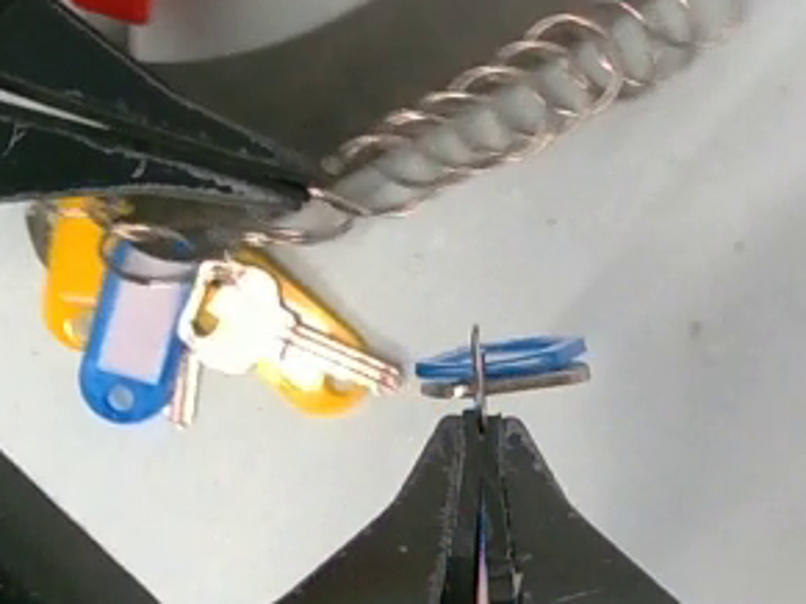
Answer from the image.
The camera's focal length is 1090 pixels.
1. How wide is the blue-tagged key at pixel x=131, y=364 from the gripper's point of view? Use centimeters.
2.2 centimeters
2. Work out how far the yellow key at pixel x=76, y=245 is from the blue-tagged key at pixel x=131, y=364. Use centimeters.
3.2 centimeters
